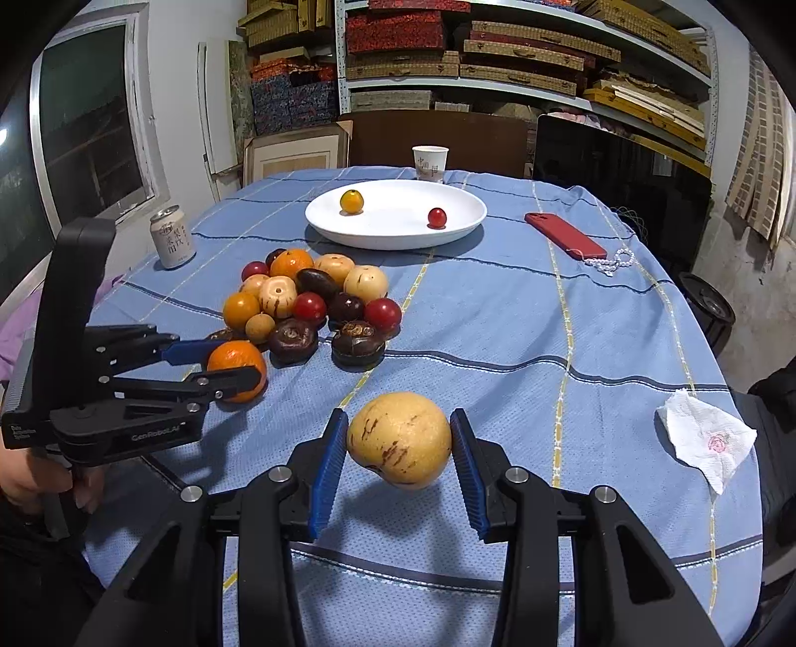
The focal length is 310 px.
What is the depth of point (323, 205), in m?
0.432
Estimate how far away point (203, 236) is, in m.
0.454
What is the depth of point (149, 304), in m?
0.312
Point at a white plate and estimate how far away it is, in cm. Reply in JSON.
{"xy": [393, 219], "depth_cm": 43.2}
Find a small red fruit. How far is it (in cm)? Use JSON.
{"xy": [311, 308], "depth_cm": 25.5}
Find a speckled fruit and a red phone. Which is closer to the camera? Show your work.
Speckled fruit: pixel (399, 436), depth ≈ 10.5 cm
Red phone: pixel (570, 239), depth ≈ 39.2 cm
Depths: 10.5 < 39.2
Answer: speckled fruit
